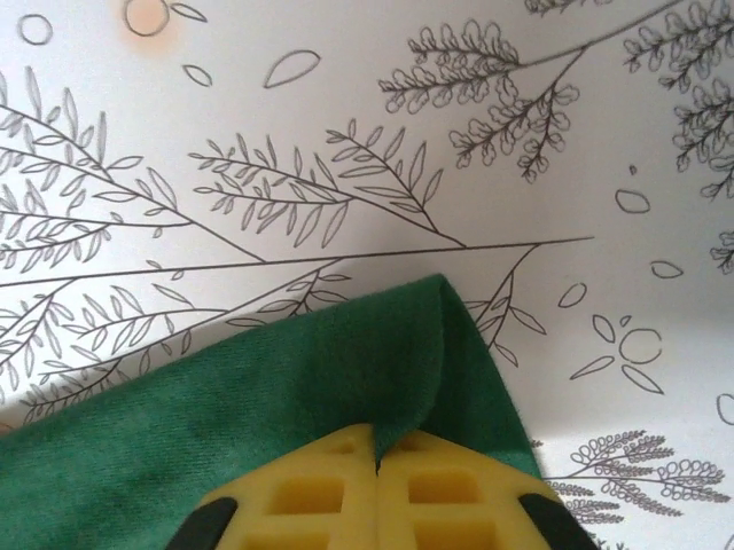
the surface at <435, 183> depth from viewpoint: 8.6 cm
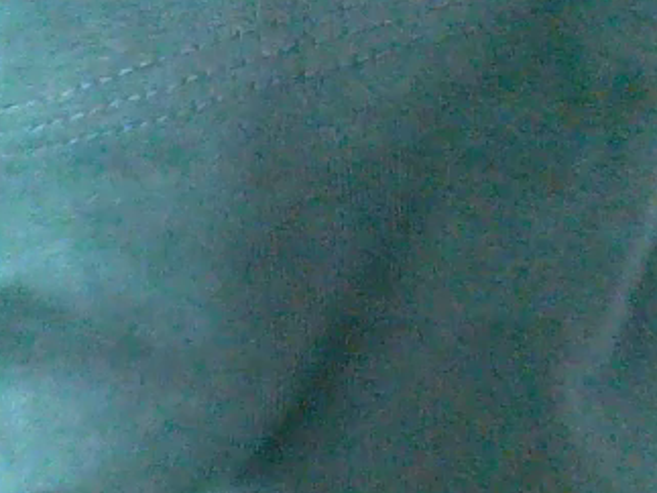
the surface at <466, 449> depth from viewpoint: 9.8 cm
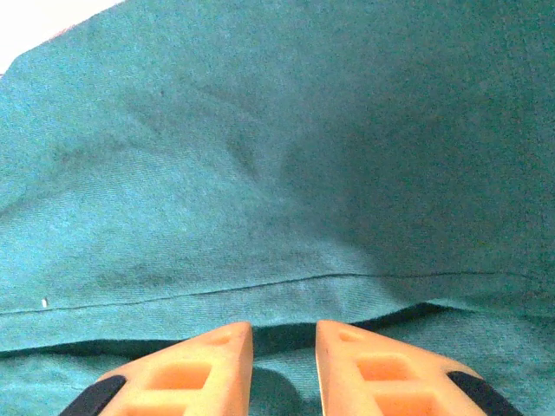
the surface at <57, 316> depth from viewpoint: 17.7 cm
